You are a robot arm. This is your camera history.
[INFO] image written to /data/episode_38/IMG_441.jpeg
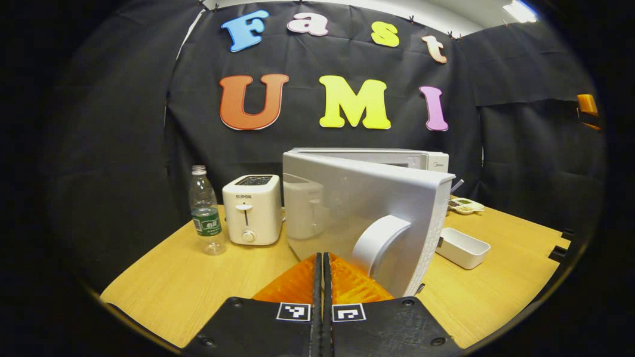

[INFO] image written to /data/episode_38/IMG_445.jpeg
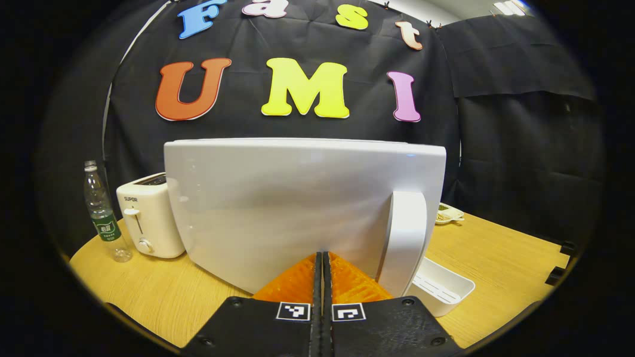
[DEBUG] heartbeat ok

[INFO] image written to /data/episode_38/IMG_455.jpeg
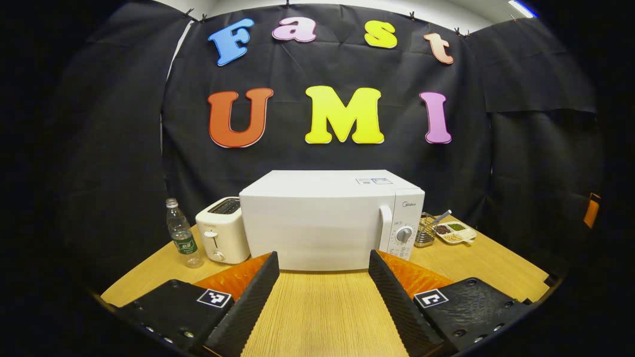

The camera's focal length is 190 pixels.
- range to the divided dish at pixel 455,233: 51.5 cm
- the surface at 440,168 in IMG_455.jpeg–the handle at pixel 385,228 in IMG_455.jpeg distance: 65.7 cm
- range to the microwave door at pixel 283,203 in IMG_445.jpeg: 14.6 cm
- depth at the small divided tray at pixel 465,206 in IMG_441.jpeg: 56.3 cm
